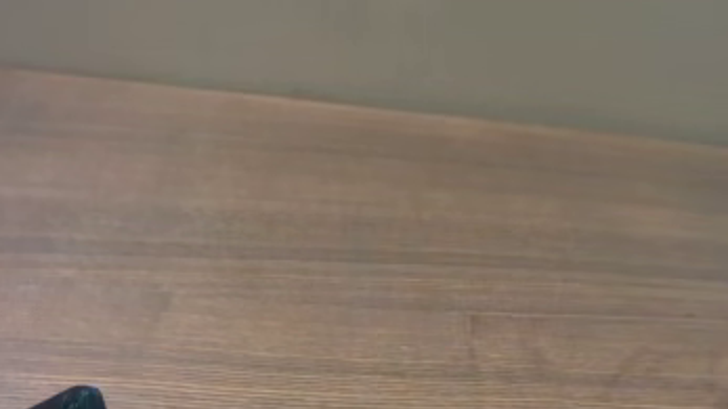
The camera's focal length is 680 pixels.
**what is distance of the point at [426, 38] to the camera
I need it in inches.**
23.8

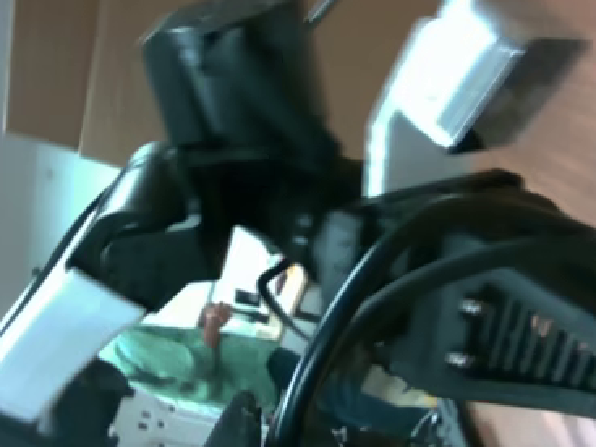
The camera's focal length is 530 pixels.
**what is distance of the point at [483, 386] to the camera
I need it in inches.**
6.8

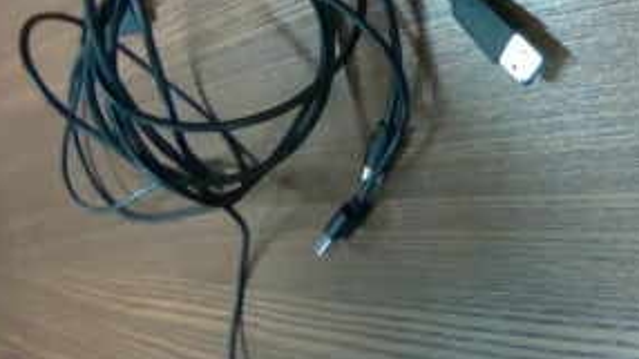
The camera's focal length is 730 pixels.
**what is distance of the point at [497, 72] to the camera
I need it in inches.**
9.3

